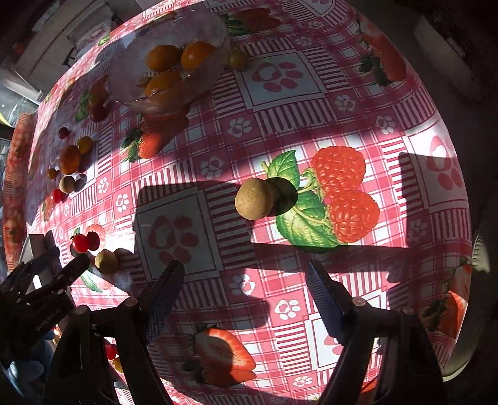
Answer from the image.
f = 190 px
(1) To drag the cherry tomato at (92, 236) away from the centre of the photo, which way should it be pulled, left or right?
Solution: left
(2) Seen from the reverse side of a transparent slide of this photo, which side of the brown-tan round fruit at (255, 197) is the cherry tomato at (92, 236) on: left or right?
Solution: right
